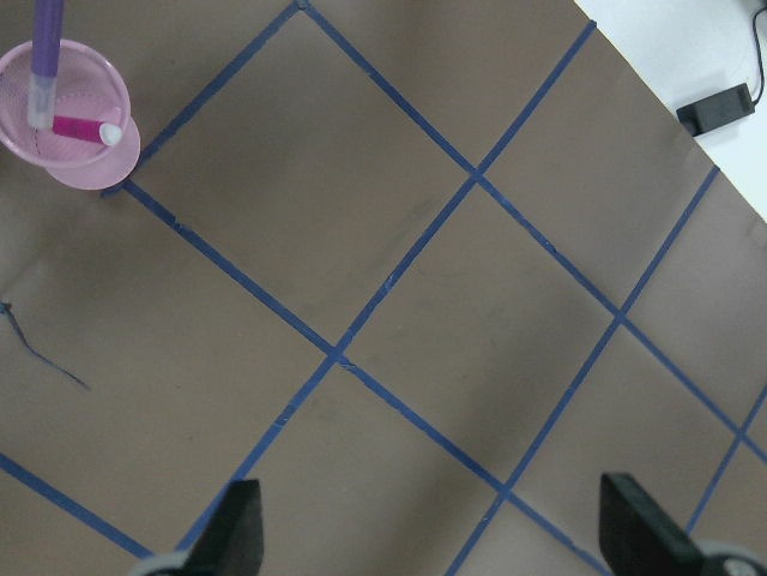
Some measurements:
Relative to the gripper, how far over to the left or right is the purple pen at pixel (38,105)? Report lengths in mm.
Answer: Looks like 244 mm to the left.
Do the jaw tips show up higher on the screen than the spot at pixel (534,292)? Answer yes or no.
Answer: No.
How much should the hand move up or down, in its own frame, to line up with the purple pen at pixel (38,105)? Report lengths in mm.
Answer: For the arm to point straight at the purple pen at pixel (38,105), its up/down shift in the tool frame is 156 mm up.
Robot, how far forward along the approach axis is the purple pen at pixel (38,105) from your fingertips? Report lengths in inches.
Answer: About 9.0 in along the axis.
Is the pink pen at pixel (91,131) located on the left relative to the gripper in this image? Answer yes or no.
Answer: yes
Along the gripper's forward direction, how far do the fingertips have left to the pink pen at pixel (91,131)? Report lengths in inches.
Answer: The pink pen at pixel (91,131) is 9.9 in ahead.
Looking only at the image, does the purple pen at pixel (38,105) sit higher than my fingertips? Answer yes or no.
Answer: Yes.
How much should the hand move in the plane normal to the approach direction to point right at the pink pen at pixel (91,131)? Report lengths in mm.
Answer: Aligning the claw with the pink pen at pixel (91,131) in gripper coordinates takes 222 mm to the left and 142 mm up.
